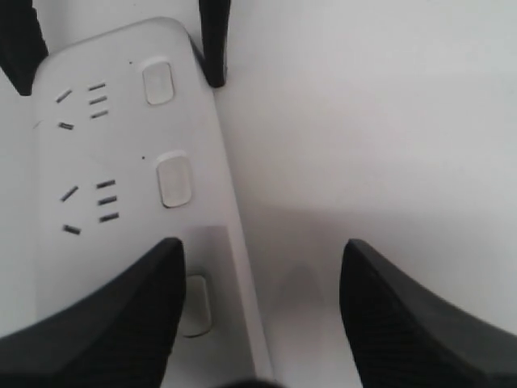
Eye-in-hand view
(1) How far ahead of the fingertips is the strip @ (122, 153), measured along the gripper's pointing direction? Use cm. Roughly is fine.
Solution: Around 4cm to go.
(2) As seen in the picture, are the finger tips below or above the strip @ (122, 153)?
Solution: In the picture, the finger tips are below the strip @ (122, 153).
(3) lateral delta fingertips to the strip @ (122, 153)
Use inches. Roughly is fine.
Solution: Approximately 2in left.
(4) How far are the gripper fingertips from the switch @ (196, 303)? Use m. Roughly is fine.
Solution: The gap is 0.02m.
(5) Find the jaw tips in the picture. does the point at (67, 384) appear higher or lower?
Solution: In the picture, the point at (67, 384) appears lower than the jaw tips.
